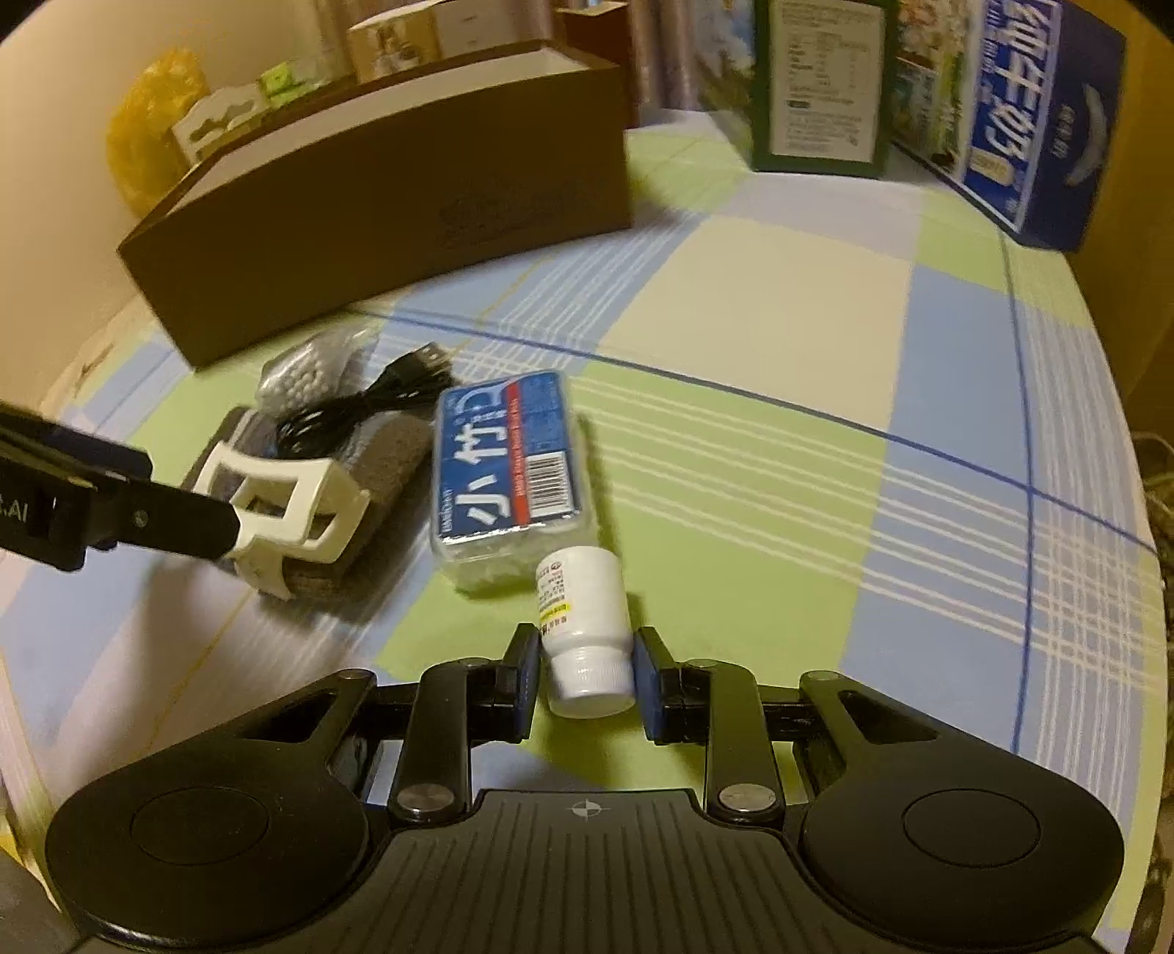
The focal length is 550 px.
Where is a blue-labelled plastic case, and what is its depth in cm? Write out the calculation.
Pixel: (507, 463)
Opposite edges: (432, 497), (583, 465)
Size in the image = sqrt((583 - 432)^2 + (497 - 465)^2) = 154 px
Physical size ≈ 5.3 cm
Distance = focal length * physical size / size in the image = 550 * 5.3 / 154 = 18.9 cm
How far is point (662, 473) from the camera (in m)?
0.21
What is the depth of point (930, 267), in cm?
28.2
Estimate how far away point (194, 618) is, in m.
0.20
